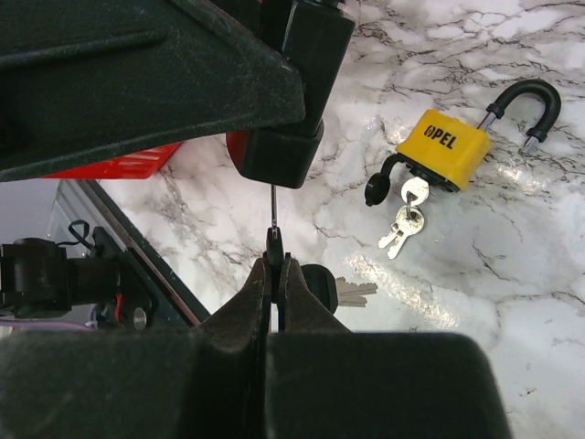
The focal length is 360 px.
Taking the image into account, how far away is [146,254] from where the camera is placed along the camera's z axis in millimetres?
473

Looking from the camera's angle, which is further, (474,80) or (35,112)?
(474,80)

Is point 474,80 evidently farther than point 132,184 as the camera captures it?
No

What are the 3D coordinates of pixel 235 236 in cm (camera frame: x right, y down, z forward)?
(-6.0, 1.5, 36.5)

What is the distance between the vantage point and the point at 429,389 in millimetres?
30

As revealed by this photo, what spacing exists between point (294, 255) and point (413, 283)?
4.23 inches

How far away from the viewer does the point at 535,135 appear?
204 millimetres

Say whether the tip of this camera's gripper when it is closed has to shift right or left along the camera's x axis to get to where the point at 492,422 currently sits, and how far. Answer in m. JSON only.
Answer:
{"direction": "right", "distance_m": 0.022}

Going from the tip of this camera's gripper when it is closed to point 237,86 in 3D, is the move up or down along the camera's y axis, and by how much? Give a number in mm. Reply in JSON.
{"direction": "up", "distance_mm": 52}

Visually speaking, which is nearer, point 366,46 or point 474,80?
point 474,80

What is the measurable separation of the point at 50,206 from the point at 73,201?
90 millimetres

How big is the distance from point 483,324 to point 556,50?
6.60 inches

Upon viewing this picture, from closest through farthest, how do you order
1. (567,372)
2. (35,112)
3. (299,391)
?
(299,391) → (35,112) → (567,372)

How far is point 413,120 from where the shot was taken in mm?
257

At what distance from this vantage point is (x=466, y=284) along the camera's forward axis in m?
0.23

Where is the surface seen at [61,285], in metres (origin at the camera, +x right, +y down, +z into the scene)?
(-0.273, 0.075, 0.416)

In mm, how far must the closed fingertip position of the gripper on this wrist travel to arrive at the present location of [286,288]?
40

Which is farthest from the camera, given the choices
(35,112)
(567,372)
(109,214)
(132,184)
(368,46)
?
(109,214)

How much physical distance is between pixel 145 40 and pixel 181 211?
1.198ft

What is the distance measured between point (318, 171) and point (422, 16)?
13.8cm

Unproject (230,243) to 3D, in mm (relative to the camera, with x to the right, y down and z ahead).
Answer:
(-66, 23, 370)

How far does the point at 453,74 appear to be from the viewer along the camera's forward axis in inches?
9.51

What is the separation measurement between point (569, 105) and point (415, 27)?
0.12m

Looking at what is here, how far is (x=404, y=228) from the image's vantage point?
0.835 feet

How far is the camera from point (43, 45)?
7.5 cm

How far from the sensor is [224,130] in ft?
0.30

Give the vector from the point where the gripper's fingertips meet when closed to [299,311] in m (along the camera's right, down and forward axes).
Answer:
(0.007, 0.003, -0.058)
